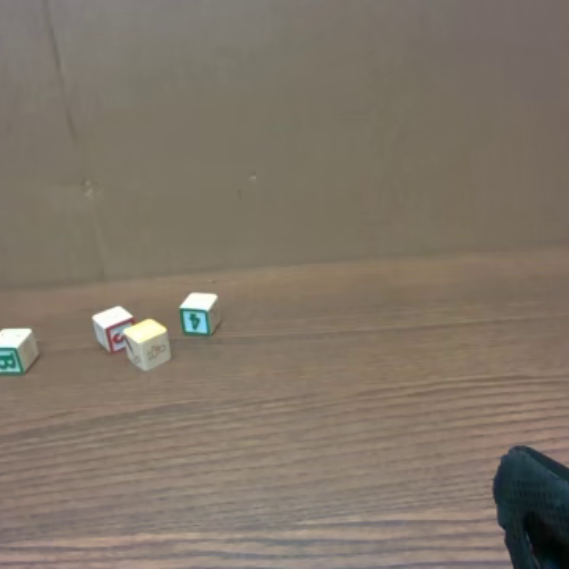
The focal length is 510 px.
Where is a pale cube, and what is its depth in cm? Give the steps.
Pixel: (149, 348)
Endpoints: (139, 324), (157, 365)
Size in the image = √((157 - 139)² + (365 - 324)²) = 45 px
Actual size ≈ 4.0 cm
Distance from the camera = focal length × actual size / size in the image = 510 × 4.0 / 45 = 45.3 cm
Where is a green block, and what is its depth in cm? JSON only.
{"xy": [5, 357], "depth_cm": 45.9}
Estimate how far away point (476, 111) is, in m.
0.564
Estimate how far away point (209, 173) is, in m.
0.588
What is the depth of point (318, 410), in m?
0.389
